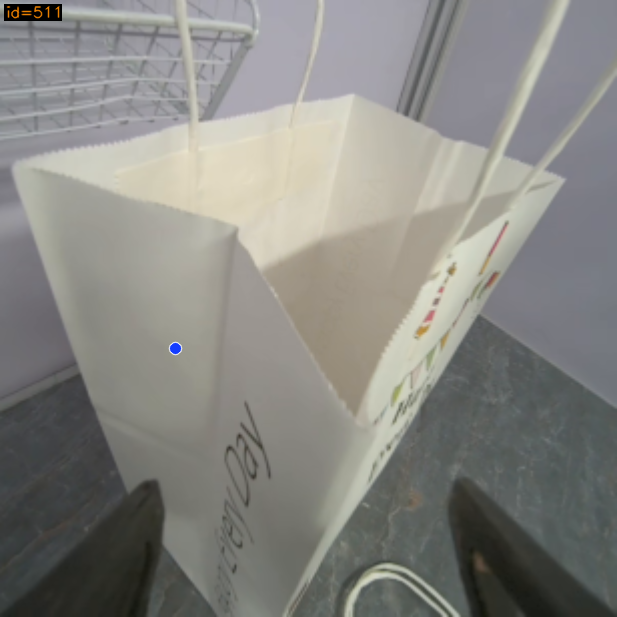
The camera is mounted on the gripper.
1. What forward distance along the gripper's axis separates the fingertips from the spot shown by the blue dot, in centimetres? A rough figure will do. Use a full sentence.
The spot shown by the blue dot lies ahead of the gripper tips, along the gripper axis, by 4 cm.
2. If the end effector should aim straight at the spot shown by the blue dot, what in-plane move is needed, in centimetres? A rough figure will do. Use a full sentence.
Centering the claw on the spot shown by the blue dot means moving it 4 cm to the left and 2 cm up.
